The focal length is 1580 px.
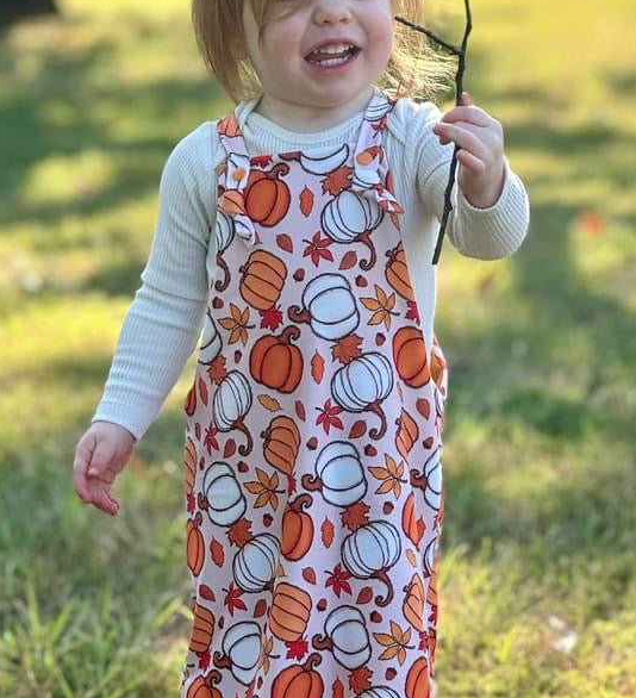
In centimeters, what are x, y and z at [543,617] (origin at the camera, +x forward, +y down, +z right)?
(324, 55, 46)

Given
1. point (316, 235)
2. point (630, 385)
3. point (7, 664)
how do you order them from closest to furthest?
point (316, 235)
point (7, 664)
point (630, 385)

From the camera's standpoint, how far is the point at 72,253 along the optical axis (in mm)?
5915

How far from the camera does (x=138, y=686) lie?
3.01 metres

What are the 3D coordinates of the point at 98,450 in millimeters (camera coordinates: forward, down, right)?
(2363, 153, -330)

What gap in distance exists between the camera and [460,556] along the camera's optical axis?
11.4 feet

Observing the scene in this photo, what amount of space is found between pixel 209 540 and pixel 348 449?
274 millimetres

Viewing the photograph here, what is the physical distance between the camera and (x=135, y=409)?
2386 millimetres

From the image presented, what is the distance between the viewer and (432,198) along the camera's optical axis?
7.46 feet

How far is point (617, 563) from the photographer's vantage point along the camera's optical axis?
11.2 feet

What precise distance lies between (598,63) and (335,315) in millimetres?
8126

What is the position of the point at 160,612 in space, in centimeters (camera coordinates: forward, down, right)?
(327, 55, -33)

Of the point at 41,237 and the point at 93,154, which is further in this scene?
the point at 93,154

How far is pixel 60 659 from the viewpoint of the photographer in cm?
308

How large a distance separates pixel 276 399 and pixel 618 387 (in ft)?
7.66

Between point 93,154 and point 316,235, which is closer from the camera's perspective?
point 316,235

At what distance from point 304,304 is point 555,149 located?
5641mm

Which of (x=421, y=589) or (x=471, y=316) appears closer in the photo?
(x=421, y=589)

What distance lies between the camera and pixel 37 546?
3.53 m

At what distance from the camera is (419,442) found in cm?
230

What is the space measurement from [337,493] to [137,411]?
0.35 meters

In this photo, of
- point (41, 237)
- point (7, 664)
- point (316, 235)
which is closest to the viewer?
point (316, 235)

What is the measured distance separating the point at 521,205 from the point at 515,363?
7.95ft
